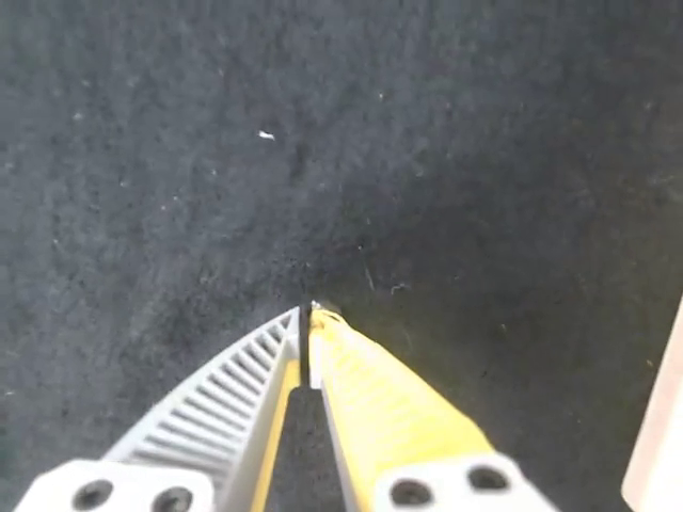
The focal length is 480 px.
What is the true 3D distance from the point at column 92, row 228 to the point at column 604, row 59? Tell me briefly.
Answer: I'd say 0.132 m.
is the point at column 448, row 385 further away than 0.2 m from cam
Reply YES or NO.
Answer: NO.
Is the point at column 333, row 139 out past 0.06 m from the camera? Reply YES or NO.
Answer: YES.
